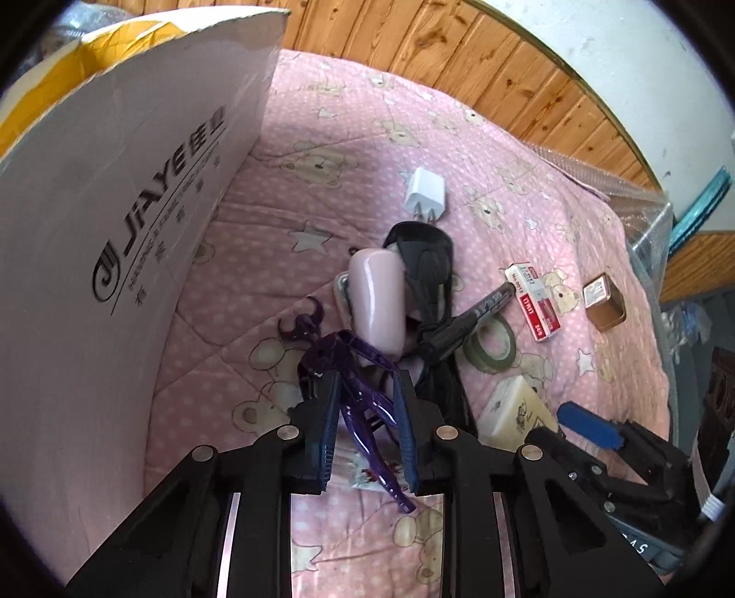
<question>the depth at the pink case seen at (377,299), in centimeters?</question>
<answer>Somewhere near 13.4 centimeters.</answer>
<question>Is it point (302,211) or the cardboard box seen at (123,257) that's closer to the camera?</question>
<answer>The nearer one is the cardboard box seen at (123,257).</answer>
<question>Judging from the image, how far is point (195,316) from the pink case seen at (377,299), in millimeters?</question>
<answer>About 96 millimeters apart.</answer>
